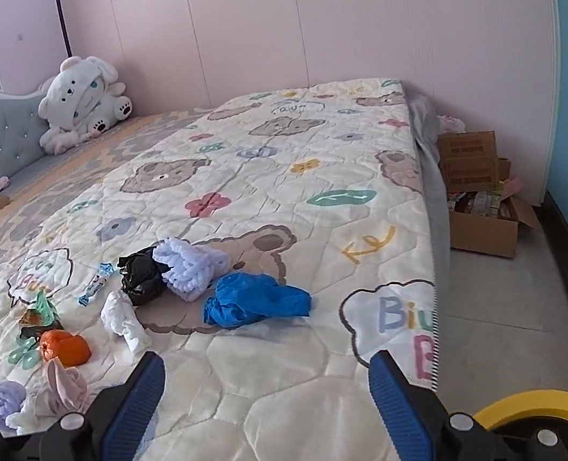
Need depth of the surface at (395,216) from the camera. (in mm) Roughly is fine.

452 millimetres.

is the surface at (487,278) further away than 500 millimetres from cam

Yes.

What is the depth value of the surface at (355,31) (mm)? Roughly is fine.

1305 millimetres.

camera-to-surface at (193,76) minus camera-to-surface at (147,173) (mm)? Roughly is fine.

920 millimetres.

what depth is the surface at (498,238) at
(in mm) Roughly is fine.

1169 millimetres.

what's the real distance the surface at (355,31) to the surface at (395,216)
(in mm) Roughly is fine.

1255 millimetres.

